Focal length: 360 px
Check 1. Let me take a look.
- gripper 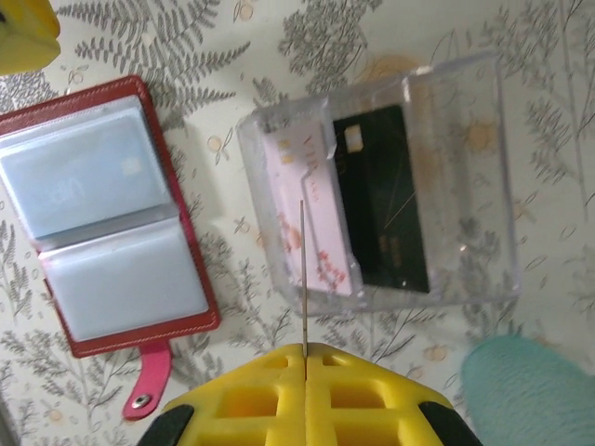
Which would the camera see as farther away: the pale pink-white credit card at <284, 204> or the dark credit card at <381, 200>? The pale pink-white credit card.
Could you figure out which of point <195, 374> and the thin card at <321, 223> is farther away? Point <195, 374>.
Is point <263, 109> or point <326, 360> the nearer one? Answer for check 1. Point <326, 360>.
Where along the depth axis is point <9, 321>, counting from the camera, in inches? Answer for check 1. Around 9.6 in.
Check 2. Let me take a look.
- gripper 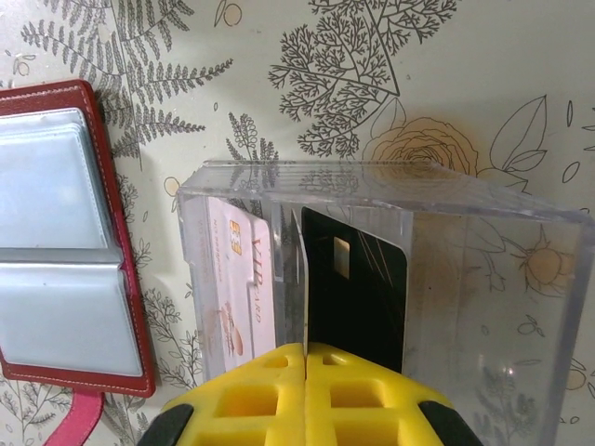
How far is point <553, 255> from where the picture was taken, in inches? Around 5.0 in.
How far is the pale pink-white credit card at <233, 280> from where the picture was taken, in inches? Around 5.3 in.
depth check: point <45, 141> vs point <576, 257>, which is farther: Point <45, 141>.
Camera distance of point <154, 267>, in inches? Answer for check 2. Around 6.9 in.
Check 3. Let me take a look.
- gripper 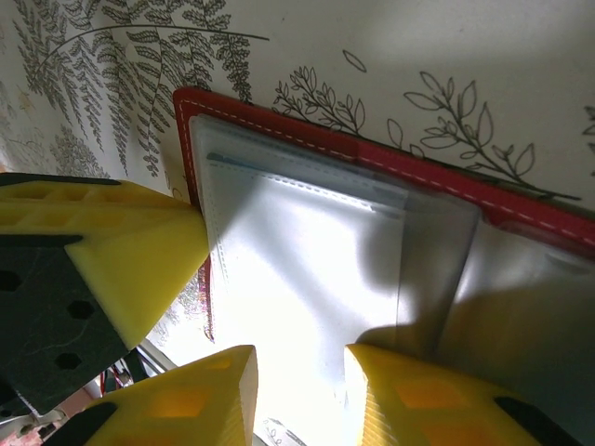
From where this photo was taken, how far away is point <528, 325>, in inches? Around 2.5 in.
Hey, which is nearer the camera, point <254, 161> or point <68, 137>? Point <254, 161>.
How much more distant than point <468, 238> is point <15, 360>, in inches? Around 1.1 in.
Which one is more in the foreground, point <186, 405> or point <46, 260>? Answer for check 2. Point <186, 405>.
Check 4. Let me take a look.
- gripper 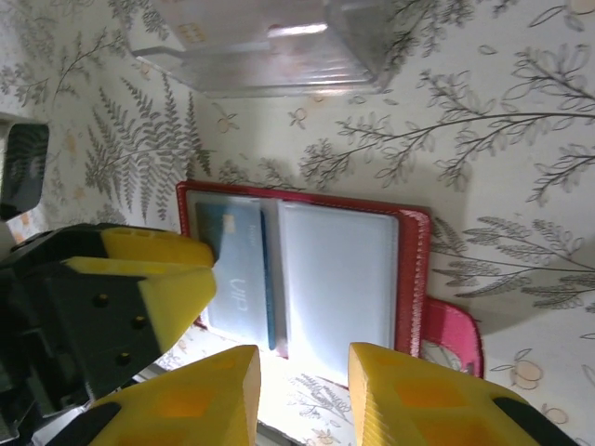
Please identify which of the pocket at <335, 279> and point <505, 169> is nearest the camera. Point <505, 169>.
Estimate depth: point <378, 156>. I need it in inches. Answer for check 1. Around 6.3 in.
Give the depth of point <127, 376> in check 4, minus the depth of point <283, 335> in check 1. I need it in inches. -3.2 in.
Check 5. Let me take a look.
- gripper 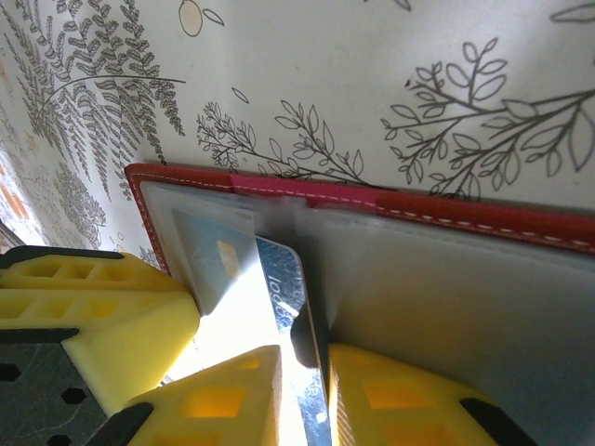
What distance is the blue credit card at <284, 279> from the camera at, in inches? Around 3.5 in.
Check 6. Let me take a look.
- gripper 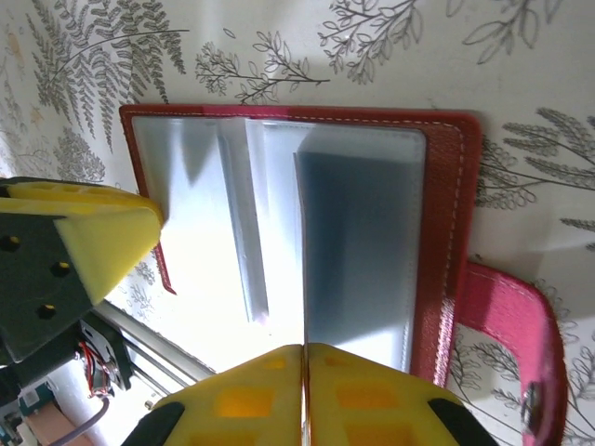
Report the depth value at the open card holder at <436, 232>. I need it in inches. Around 3.9 in.
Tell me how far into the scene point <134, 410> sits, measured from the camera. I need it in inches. Around 15.1 in.
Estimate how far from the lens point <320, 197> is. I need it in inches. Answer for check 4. Around 7.0 in.
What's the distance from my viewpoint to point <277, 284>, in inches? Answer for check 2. Around 4.2 in.
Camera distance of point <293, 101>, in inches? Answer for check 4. Around 6.8 in.
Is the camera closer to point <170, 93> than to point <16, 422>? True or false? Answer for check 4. False.
